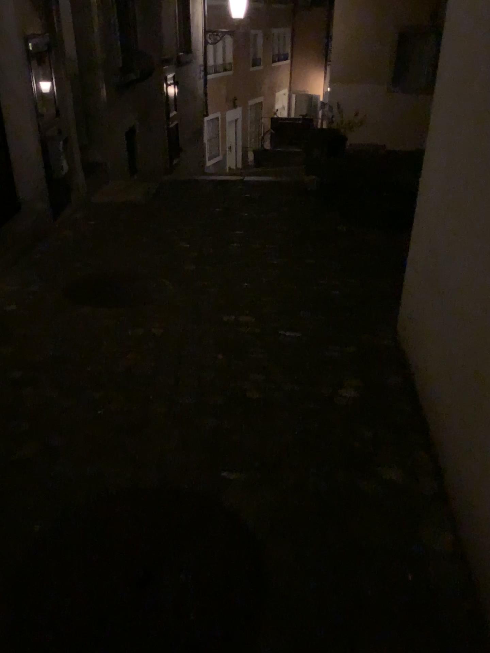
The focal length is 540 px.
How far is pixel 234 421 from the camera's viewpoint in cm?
224

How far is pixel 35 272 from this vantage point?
378cm

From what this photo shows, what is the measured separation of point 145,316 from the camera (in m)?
3.17

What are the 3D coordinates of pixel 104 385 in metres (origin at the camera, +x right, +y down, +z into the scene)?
(-0.63, 0.30, 2.45)

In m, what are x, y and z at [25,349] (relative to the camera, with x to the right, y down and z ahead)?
(-1.10, 0.15, 2.72)

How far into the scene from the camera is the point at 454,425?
70.1 inches

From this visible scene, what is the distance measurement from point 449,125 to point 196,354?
5.07 ft

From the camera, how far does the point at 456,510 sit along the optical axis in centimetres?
171

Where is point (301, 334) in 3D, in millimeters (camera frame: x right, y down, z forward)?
(320, 83, 3020)

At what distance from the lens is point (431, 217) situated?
224cm

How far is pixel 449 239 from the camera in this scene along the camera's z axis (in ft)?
6.47

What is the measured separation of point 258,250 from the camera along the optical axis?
4.55 metres

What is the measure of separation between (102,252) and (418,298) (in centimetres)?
275

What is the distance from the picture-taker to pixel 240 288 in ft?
12.0
